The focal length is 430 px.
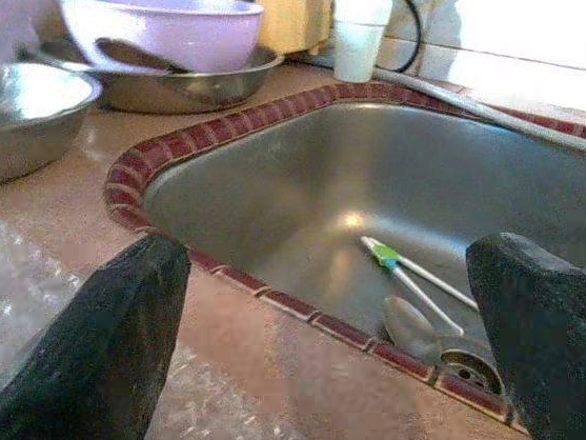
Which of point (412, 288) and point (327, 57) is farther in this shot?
point (327, 57)

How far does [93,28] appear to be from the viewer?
264 mm

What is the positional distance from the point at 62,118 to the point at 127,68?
92 millimetres

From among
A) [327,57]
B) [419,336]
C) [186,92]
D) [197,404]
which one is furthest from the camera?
[327,57]

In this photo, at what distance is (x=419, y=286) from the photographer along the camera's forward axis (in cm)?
38.8

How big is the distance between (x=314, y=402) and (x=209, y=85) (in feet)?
0.723

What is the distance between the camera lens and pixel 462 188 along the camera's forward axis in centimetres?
40.1

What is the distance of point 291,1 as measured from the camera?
1.286ft

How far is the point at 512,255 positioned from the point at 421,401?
4.6 cm

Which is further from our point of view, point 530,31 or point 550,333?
point 530,31

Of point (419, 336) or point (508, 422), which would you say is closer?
point (508, 422)

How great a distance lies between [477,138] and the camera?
37.9 cm

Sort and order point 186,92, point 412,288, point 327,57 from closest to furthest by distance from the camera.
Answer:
point 186,92
point 412,288
point 327,57

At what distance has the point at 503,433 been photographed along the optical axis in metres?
0.101

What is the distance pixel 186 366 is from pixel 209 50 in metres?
0.227

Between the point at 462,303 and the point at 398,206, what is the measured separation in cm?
11.4

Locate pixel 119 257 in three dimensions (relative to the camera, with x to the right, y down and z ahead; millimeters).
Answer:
(-33, 7, 82)

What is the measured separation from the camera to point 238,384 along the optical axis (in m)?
0.108

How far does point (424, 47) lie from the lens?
45.9cm

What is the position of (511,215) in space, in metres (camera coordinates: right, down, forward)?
(0.199, -0.004, 0.384)

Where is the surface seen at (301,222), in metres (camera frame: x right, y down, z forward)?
(0.008, 0.003, 0.400)

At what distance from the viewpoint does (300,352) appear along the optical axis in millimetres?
118

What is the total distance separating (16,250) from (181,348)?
7.8 centimetres
